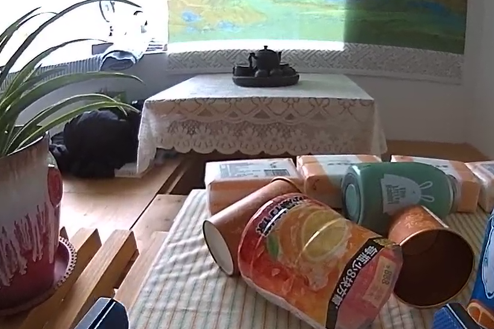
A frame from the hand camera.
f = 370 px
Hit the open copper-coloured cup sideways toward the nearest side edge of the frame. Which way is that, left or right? right
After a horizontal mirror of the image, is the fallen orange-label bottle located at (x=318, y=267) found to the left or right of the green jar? right
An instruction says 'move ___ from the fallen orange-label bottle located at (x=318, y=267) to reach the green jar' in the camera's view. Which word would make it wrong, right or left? left
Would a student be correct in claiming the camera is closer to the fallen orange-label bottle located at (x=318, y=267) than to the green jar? yes
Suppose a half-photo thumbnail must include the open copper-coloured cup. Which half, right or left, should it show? right
